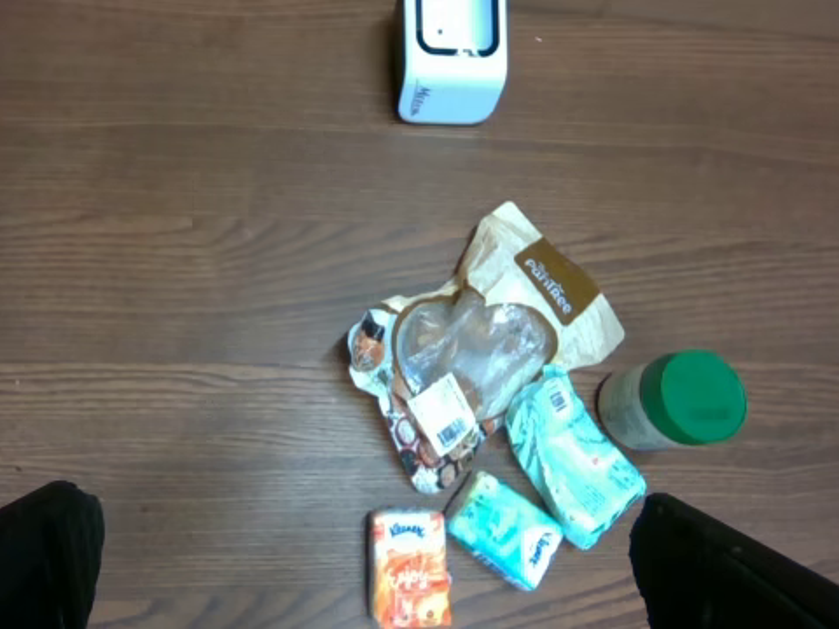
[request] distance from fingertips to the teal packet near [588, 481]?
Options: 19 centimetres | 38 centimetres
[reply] 38 centimetres
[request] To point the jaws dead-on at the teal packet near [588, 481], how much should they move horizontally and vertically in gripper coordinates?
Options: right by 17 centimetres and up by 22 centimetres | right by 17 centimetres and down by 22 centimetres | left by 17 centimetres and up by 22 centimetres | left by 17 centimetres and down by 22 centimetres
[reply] right by 17 centimetres and down by 22 centimetres
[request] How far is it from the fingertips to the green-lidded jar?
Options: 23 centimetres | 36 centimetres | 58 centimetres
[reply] 36 centimetres
